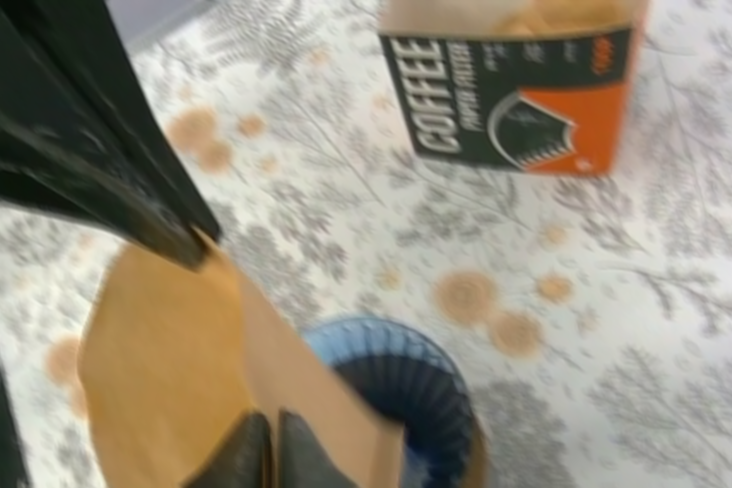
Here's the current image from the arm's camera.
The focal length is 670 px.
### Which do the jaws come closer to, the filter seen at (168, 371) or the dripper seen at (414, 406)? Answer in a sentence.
The filter, it's closer.

